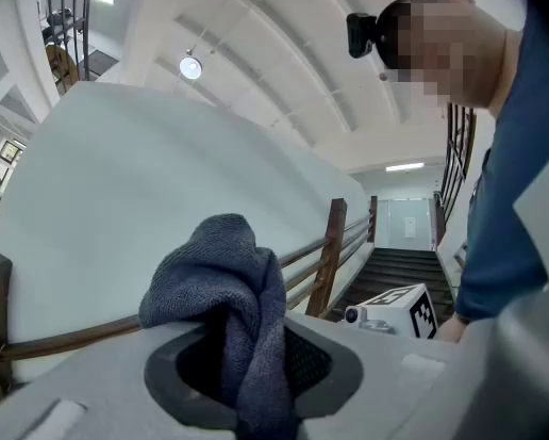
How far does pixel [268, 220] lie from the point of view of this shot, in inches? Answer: Pixel [268, 220] lies at roughly 43.8 in from the camera.
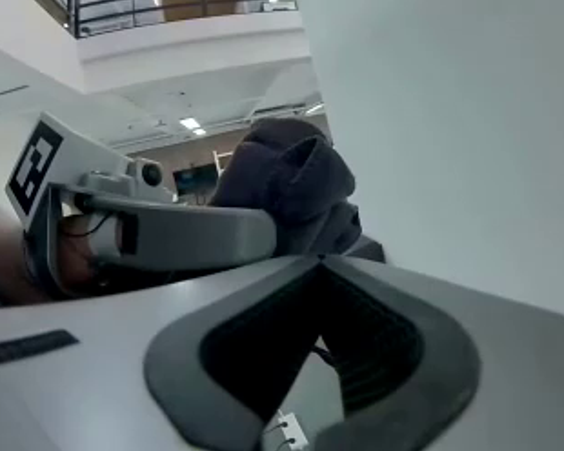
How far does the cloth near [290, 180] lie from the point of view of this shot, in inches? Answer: The cloth near [290, 180] lies at roughly 5.7 in from the camera.
